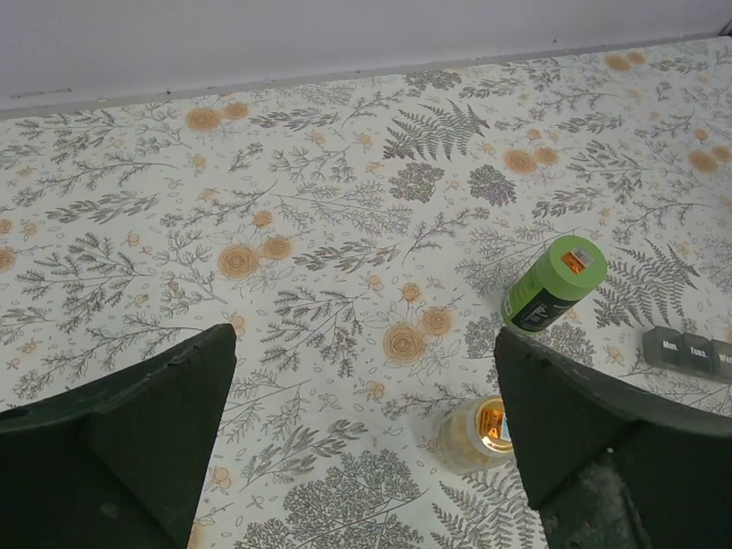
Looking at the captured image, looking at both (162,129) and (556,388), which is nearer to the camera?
(556,388)

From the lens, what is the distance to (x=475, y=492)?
36.8 centimetres

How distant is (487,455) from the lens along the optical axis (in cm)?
29.9

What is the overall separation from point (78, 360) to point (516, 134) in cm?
54.9

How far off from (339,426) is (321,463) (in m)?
0.033

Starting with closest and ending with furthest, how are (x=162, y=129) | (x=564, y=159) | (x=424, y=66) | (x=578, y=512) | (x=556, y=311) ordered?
(x=578, y=512)
(x=556, y=311)
(x=162, y=129)
(x=564, y=159)
(x=424, y=66)

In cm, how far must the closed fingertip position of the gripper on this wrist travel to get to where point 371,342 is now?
27.4

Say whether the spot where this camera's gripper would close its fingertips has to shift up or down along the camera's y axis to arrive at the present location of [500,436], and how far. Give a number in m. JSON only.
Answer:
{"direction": "down", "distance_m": 0.086}

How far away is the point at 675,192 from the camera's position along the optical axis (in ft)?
1.833

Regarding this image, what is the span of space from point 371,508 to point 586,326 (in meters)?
0.277

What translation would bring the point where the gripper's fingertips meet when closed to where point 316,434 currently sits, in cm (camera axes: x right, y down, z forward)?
(-4.2, 11.2, 22.7)

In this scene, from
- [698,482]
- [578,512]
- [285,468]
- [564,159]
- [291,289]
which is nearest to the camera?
[698,482]

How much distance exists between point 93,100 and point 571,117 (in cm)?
61.1

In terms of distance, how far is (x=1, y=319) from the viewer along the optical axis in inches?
15.43

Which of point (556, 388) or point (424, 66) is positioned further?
point (424, 66)

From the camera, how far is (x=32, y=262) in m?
0.421

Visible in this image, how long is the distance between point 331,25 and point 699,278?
0.526 meters

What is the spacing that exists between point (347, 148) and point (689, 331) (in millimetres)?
426

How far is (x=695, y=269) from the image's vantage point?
505 millimetres

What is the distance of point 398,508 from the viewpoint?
1.169ft

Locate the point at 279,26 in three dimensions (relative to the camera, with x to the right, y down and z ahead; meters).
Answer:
(-0.105, -0.301, 0.529)

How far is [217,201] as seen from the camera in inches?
18.71

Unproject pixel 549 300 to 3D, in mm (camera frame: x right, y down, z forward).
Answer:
(154, 18, 378)

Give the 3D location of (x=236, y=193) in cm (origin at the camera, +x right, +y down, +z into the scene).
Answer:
(-14.3, -9.2, 48.4)

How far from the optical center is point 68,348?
0.386 metres

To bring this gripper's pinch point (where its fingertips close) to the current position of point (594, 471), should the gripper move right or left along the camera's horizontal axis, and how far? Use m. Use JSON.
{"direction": "right", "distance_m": 0.045}

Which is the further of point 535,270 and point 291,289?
point 291,289
